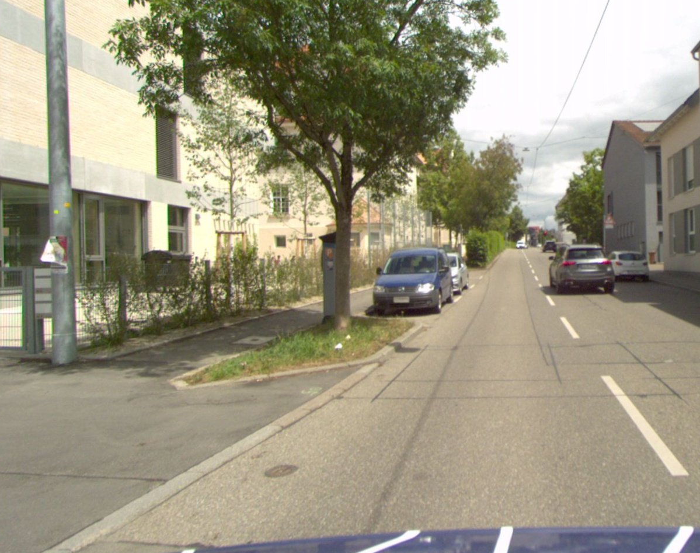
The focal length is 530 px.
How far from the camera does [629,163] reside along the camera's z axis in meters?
41.4

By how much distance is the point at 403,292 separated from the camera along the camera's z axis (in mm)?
13596

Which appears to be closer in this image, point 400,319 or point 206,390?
point 206,390

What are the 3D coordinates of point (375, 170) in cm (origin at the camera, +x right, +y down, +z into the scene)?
(53, -189, 971)

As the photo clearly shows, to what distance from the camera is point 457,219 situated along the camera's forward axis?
144ft

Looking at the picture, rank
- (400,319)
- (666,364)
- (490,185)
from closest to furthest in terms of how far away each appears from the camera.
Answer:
(666,364)
(400,319)
(490,185)

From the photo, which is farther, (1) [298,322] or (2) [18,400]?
(1) [298,322]

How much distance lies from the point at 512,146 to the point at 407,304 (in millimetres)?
27153

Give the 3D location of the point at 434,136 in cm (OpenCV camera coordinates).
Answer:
(179, -289, 1093)

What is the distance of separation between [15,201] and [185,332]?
502 inches

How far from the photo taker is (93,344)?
9.86 metres

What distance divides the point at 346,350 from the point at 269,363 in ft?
4.50

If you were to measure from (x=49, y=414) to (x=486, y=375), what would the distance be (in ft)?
16.2

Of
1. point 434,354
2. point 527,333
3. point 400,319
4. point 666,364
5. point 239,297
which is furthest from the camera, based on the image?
point 400,319

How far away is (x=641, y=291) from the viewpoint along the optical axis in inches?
711

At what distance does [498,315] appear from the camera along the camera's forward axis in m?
13.6

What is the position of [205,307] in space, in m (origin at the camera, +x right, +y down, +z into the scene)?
(-2.66, 0.61, 12.07)

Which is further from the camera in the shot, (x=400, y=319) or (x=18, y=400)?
(x=400, y=319)

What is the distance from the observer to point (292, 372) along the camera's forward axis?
7.87 metres

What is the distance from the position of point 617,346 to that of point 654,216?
33.2 metres

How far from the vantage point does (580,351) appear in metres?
8.20

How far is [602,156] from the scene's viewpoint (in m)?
63.5

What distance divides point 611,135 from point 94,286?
51.3 m
